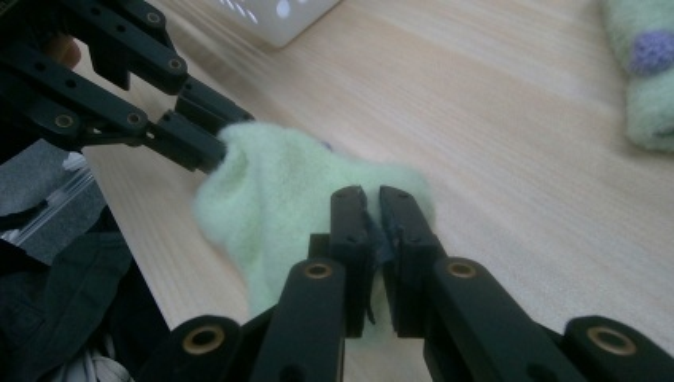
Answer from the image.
<question>I need to know which of the surface at (77, 156) and the surface at (434, 212) is farther from the camera. Return JSON.</question>
<answer>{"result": "surface at (77, 156)"}</answer>
<question>is the camera less than 37 centimeters away from the surface at (159, 32)
Return JSON.</question>
<answer>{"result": true}</answer>
<question>Determine the distance from the surface at (264, 34) to the surface at (159, 32). I need it in centimetres. A rough figure will do. Return JSON.</question>
<answer>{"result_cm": 8}</answer>
<question>So how far is the surface at (77, 156) from the surface at (151, 258)? I need it in centimetres. A rough figure will do. Return JSON.</question>
<answer>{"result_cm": 135}</answer>
<question>ok so the surface at (429, 277) and the surface at (151, 258), which one is further away from the camera in this shot
Return JSON.</question>
<answer>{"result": "surface at (151, 258)"}</answer>
<question>In this photo, does the surface at (264, 34) lie less than 35 centimeters from the point the shot was taken from? Return JSON.</question>
<answer>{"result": true}</answer>
<question>distance from camera to the surface at (455, 279)? I need it in centimetres. A rough figure will do. Return JSON.</question>
<answer>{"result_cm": 7}</answer>
